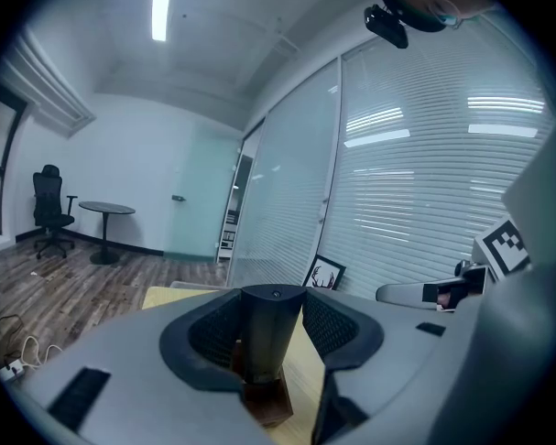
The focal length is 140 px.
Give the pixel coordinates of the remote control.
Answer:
(270, 341)

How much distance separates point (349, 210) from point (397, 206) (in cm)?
19.9

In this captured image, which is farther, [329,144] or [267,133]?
[267,133]

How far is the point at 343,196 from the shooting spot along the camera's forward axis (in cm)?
59.3

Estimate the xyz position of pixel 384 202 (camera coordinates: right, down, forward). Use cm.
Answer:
(40.1, -7.2, 44.8)

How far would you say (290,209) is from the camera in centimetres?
85.7

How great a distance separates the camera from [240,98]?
214.4cm

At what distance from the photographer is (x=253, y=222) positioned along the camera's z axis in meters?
1.256

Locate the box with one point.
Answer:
[267,403]

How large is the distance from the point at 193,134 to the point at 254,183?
1652 mm

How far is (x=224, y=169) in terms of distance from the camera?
220.8 centimetres

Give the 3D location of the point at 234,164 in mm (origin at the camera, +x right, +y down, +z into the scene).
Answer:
(-766, -1039, 2283)

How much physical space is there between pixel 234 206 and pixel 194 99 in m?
2.165

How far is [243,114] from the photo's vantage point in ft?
7.312

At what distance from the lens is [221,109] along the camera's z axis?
6.579 ft

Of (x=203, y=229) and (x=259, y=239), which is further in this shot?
(x=203, y=229)

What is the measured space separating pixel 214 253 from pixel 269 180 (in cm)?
185.4

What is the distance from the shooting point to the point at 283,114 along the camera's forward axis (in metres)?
1.157

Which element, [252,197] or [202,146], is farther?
[202,146]
